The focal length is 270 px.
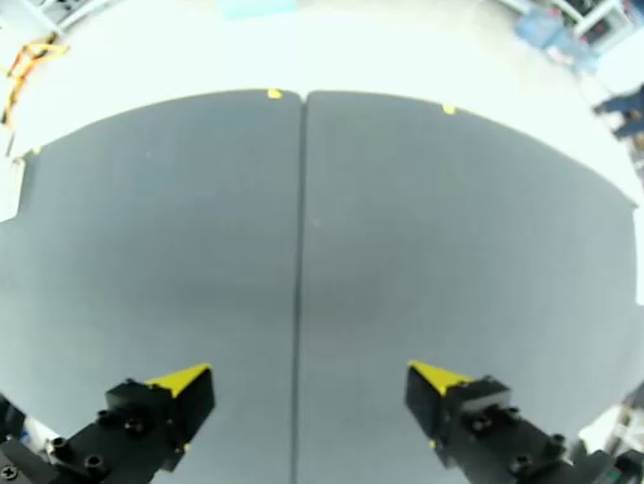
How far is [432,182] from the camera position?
352mm

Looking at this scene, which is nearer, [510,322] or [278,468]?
[278,468]

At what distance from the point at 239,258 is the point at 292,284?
75 millimetres

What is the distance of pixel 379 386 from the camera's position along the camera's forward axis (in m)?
0.32

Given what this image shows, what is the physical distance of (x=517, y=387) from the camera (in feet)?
1.08

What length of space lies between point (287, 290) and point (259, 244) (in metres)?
0.07

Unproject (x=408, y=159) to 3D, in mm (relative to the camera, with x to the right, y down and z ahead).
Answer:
(121, -117, 353)

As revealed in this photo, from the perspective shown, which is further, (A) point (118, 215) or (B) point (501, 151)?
(B) point (501, 151)

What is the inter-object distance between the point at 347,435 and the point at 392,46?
0.64 meters

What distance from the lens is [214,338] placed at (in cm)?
31.4

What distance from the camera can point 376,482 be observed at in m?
0.30

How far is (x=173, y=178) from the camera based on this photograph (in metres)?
0.33

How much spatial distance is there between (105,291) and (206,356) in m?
0.20

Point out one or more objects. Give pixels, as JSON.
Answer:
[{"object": "bag", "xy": [0, 192]}]

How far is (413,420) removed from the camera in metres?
0.31

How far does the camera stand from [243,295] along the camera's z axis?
32.2cm

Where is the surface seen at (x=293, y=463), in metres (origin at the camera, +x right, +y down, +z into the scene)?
(-0.038, 0.326, 0.299)
